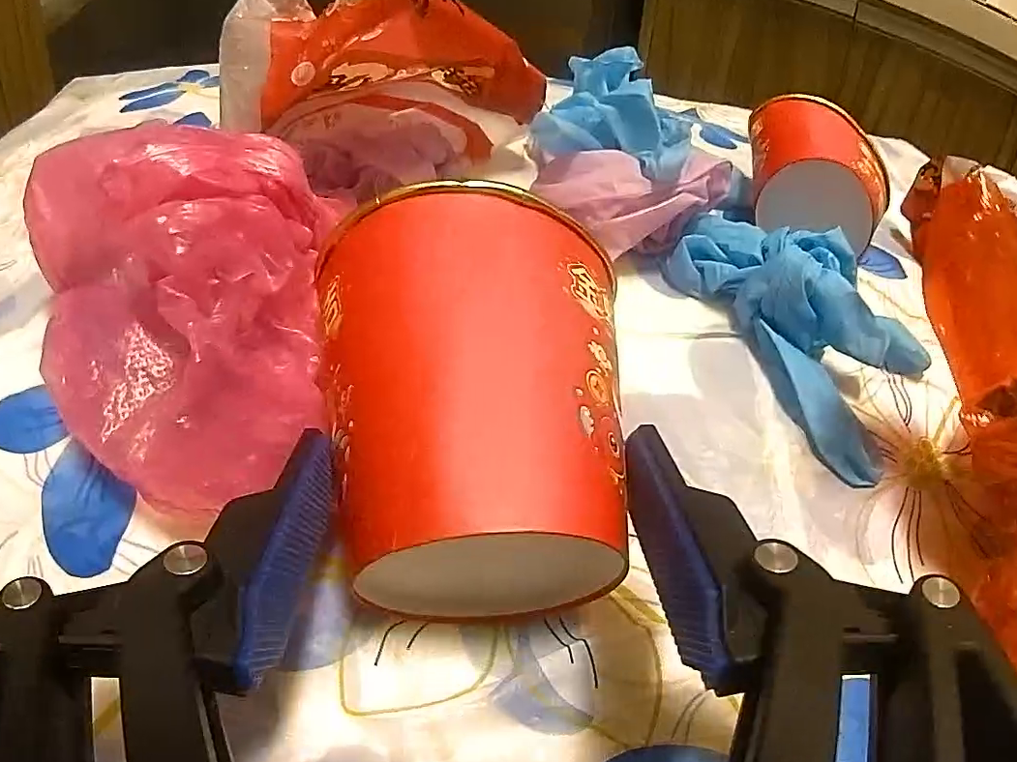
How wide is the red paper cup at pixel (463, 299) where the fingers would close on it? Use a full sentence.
The breadth of the red paper cup at pixel (463, 299) is about 5.7 cm.
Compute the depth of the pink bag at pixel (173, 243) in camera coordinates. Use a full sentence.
The pink bag at pixel (173, 243) has a depth from the camera of 11.9 cm.
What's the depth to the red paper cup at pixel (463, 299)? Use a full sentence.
From the viewpoint of this photo, the red paper cup at pixel (463, 299) is 11.6 cm away.
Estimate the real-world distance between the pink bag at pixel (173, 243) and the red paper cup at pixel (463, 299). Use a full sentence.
The 3D distance between the pink bag at pixel (173, 243) and the red paper cup at pixel (463, 299) comes to 6.5 cm.
